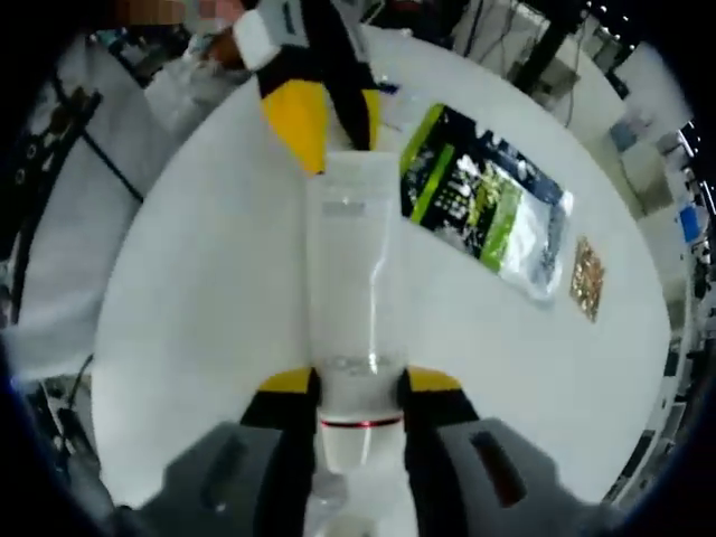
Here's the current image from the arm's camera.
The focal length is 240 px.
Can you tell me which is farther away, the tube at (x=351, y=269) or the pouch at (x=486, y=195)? Farther: the pouch
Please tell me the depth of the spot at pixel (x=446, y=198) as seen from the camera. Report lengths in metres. Roughly 0.148 m from the viewpoint.
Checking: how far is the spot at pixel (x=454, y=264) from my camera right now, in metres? Roughly 0.142 m from the viewpoint.
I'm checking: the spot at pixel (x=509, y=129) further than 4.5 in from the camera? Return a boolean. true
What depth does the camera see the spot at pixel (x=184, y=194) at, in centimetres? Depth: 13.7 cm.
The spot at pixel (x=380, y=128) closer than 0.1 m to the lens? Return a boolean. false
